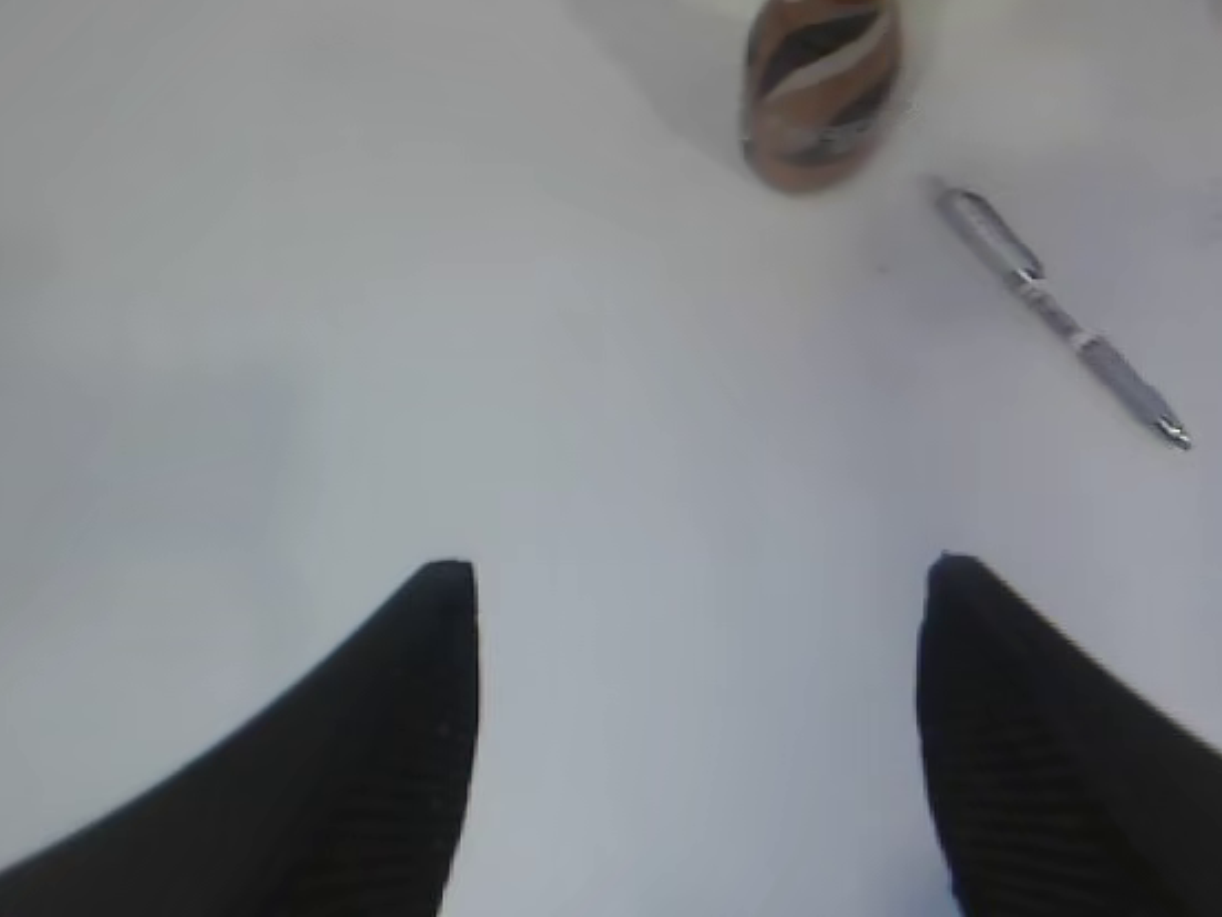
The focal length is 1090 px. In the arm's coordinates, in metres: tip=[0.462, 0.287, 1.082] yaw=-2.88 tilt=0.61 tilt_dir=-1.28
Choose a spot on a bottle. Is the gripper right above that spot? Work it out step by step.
Bottle: at (826, 40)
Going straight down, the gripper lands at: (703, 625)
Offset right in the picture ~ 0.038 m
Offset up in the picture ~ 0.182 m
Picture right, in the arm's axes = (cos(yaw), sin(yaw)) = (cos(-2.88), sin(-2.88)) = (-0.966, -0.259)
Picture up, in the arm's axes = (-sin(yaw), cos(yaw)) = (0.259, -0.966)
Move = offset right * picture right + offset up * picture up = 0.038 * (-0.966, -0.259) + 0.182 * (0.259, -0.966) = (0.010, -0.186) m
Target = tip + move = (0.462, 0.287) + (0.010, -0.186) = (0.472, 0.101) m
Distance to move = sqrt(0.010**2 + (-0.186)**2) = 0.186 m
Lined up (within 0.02 m)? 0.186 >= 0.02, so no
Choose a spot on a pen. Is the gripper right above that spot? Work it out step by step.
Pen: at (970, 213)
Going straight down, the gripper lands at: (703, 625)
Offset right in the picture ~ 0.108 m
Offset up in the picture ~ 0.164 m
Picture right, in the arm's axes = (cos(yaw), sin(yaw)) = (cos(-2.88), sin(-2.88)) = (-0.966, -0.259)
Picture up, in the arm's axes = (-sin(yaw), cos(yaw)) = (0.259, -0.966)
Move = offset right * picture right + offset up * picture up = 0.108 * (-0.966, -0.259) + 0.164 * (0.259, -0.966) = (-0.062, -0.186) m
Target = tip + move = (0.462, 0.287) + (-0.062, -0.186) = (0.400, 0.101) m
Distance to move = sqrt((-0.062)**2 + (-0.186)**2) = 0.196 m
Lined up (within 0.02 m)? 0.196 >= 0.02, so no
